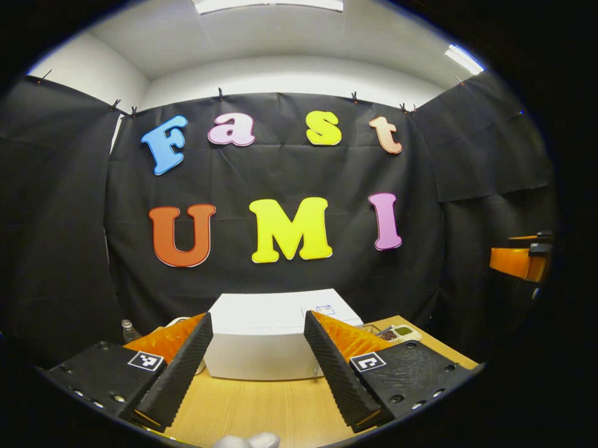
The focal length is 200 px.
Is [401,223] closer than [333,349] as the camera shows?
No

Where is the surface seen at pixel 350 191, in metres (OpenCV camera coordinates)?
(0.232, -0.160, 0.857)

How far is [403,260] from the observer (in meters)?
0.87

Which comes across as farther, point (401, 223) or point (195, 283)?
point (401, 223)

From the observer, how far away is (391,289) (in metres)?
0.86

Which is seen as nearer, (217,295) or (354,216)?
(217,295)

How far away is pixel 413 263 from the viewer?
0.87m

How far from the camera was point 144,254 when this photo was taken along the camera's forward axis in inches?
24.83

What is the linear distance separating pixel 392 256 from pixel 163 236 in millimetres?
1019

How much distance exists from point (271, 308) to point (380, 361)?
0.49 m

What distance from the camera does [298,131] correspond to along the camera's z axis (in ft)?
2.77

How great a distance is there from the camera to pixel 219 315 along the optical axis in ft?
1.41

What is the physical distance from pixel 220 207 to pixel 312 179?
16.14 inches

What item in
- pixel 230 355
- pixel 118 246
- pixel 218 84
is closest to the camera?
pixel 230 355

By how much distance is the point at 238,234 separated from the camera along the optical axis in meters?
0.76

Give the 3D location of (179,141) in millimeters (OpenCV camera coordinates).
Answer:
(-533, -443, 722)

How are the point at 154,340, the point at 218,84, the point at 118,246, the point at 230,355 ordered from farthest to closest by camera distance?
1. the point at 218,84
2. the point at 118,246
3. the point at 230,355
4. the point at 154,340

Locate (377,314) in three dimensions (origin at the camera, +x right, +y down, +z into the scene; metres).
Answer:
(0.412, 0.504, 0.853)

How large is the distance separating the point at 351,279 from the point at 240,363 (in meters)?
0.61

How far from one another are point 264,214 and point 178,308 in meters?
0.59

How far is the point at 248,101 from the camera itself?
814 millimetres

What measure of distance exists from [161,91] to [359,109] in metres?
1.25

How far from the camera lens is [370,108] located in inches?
37.18
